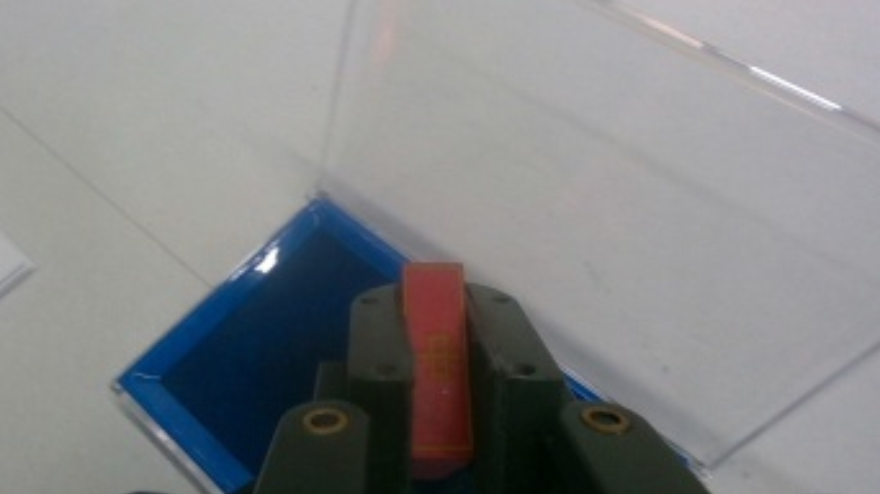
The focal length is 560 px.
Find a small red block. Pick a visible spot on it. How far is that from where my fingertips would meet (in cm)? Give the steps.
Where the fingertips would meet: pixel (424, 332), depth ≈ 11.2 cm
Small red block: pixel (438, 358), depth ≈ 9.4 cm
Ahead = object depth − fingertip depth = 9.4 − 11.2 = -1.8 cm
Right of the fingertips ≈ 0.1 cm
Down from the fingertips ≈ 0.3 cm
Straight-line distance = √(ahead² + right² + down²) = √((-1.8)² + 0.1² + 0.3²) = 1.8 cm
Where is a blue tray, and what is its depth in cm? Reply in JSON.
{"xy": [222, 366], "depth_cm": 15.6}
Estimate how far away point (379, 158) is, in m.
0.207
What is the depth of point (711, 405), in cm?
16.2
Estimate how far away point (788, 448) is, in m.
0.156
